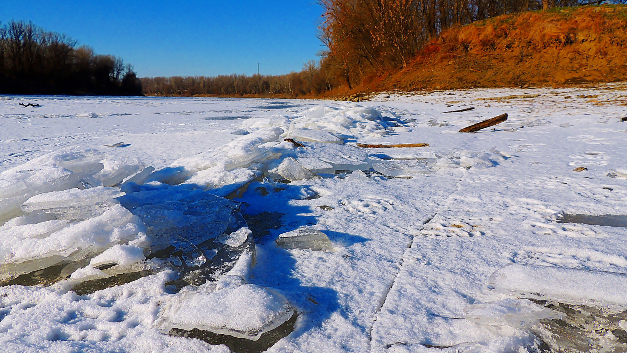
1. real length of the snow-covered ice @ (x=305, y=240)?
Approximately 0.39 metres
